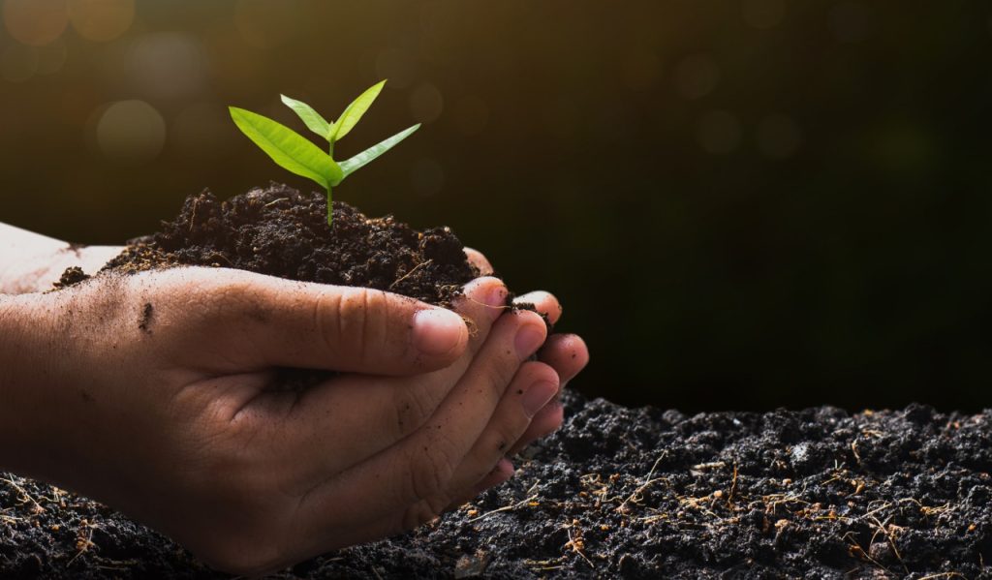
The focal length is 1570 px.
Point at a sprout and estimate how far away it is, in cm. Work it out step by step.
Location: (305, 150)
Edge pixels: (238, 128), (418, 128)
Apparent size = 418 - 238 = 180 px
Real size ~ 6.1 cm
Depth = focal length * real size / apparent size = 1570 * 6.1 / 180 = 53.2 cm
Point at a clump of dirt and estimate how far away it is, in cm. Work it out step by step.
Location: (306, 243)
Edge pixels: (134, 240), (467, 260)
Apparent size = sqrt((467 - 134)**2 + (260 - 240)**2) = 334 px
Real size ~ 11.6 cm
Depth = focal length * real size / apparent size = 1570 * 11.6 / 334 = 54.5 cm
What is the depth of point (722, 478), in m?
0.62
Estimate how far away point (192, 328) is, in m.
0.48
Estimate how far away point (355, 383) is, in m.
0.50
